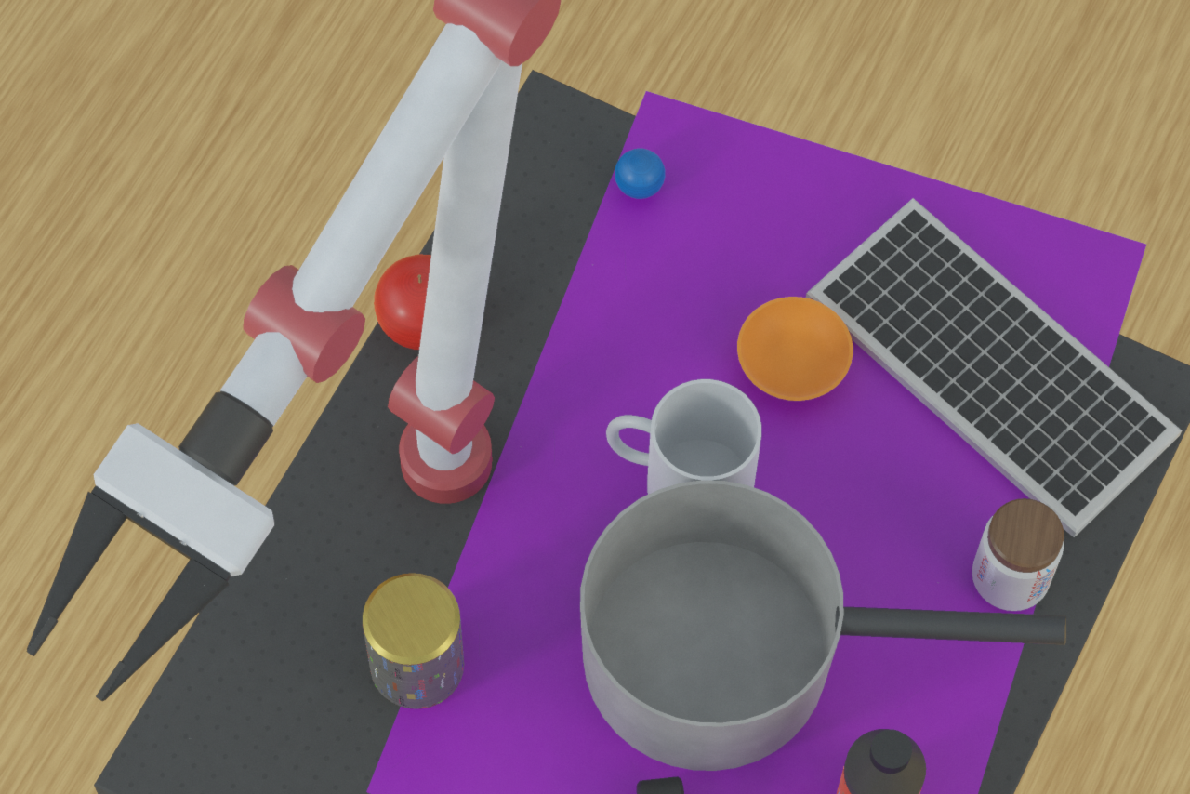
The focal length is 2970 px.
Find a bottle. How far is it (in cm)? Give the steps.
Location: (883, 764)
Edges: (845, 761), (924, 761)
Apparent size = 924 - 845 = 79 px
Physical size ~ 5.8 cm
Depth = focal length * physical size / apparent size = 2970 * 5.8 / 79 = 218.1 cm
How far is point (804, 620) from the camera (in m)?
2.365
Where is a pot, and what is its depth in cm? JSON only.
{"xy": [733, 624], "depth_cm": 236.3}
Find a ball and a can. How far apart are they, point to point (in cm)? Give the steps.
Ball: at (640, 173), depth ~ 249.5 cm
Can: at (414, 641), depth ~ 224.2 cm
Offset in the image plane ~ 41.0 cm
Depth offset = 249.5 - 224.2 = 25.3 cm
Total distance = sqrt(offset in the image plane**2 + depth offset**2) = sqrt(41.0**2 + 25.3**2) = 48.2 cm
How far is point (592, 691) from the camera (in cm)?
232.2
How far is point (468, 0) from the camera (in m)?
1.905
